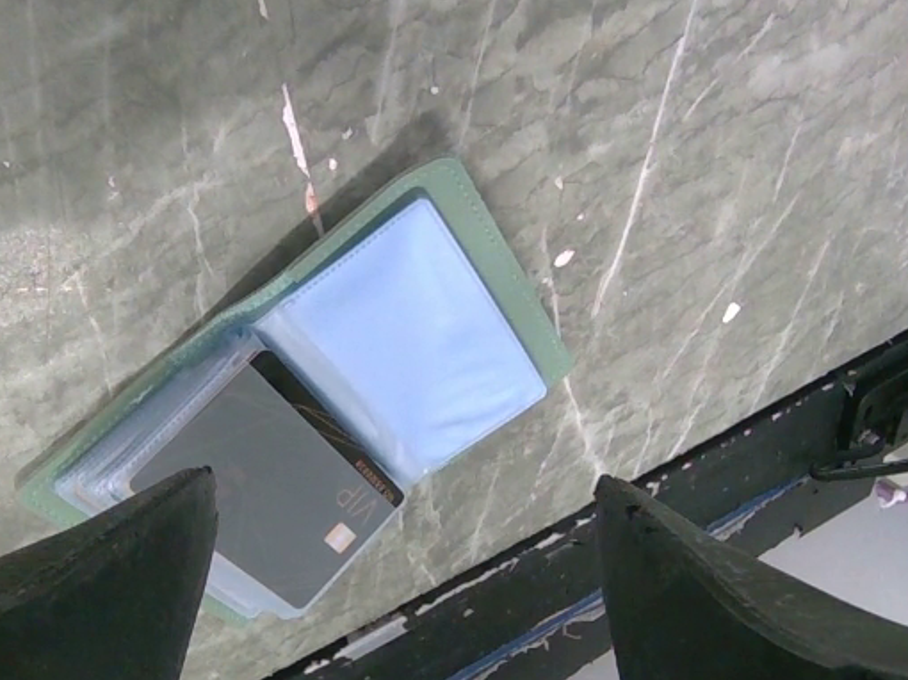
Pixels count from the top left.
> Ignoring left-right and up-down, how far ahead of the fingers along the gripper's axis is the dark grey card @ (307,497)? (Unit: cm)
Approximately 5.0 cm.
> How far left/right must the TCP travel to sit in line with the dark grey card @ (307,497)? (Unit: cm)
From here, 3.5 cm left.
